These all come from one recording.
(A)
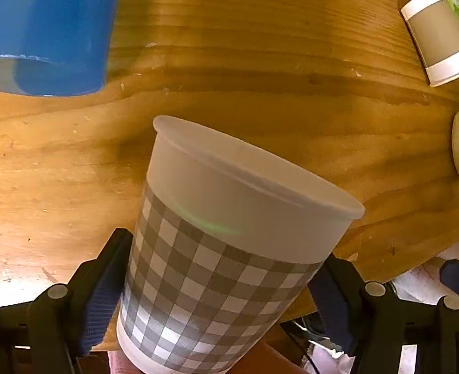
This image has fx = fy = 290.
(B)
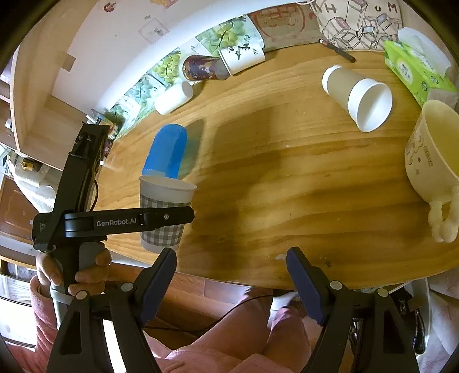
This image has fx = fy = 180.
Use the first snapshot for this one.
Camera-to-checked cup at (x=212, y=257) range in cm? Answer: 6.5
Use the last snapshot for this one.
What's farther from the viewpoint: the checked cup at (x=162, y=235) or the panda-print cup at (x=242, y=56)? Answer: panda-print cup
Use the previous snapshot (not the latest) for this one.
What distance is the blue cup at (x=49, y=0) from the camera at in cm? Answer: 7.7
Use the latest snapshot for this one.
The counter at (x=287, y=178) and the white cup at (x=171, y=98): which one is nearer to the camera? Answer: counter
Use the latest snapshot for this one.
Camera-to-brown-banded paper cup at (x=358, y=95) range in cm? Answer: 12.5
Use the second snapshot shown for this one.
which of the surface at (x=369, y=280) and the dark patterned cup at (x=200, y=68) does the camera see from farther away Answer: dark patterned cup at (x=200, y=68)
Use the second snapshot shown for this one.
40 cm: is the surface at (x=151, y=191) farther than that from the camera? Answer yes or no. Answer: no
